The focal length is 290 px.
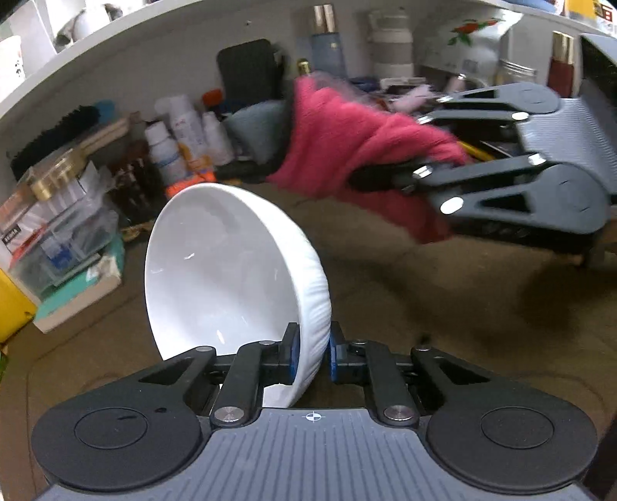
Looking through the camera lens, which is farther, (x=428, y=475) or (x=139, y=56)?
(x=139, y=56)

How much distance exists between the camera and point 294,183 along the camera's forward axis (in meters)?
0.17

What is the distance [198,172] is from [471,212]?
0.36m

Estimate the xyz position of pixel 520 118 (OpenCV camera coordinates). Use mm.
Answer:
(123, -84, 123)

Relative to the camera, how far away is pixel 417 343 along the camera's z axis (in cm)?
17.4

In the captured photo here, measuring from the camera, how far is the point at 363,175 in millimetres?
160

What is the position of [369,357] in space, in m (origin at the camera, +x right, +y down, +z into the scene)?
(0.018, 0.032, 0.089)

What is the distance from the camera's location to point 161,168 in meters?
0.34

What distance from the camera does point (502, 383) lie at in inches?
2.49

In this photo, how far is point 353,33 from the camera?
0.40m

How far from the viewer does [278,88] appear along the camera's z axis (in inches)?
11.72

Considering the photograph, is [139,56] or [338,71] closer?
[139,56]

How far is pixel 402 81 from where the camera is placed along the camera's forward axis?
411 mm

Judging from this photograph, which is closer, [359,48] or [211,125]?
[211,125]

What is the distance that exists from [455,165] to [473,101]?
5.8 centimetres

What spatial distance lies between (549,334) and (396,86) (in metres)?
0.41

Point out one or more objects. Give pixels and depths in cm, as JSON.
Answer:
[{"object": "white bowl", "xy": [235, 270], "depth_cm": 16.4}, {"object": "pink cloth", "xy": [347, 143], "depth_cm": 14.6}, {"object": "brown table", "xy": [424, 301], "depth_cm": 19.5}]

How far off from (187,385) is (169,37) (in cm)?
45.2
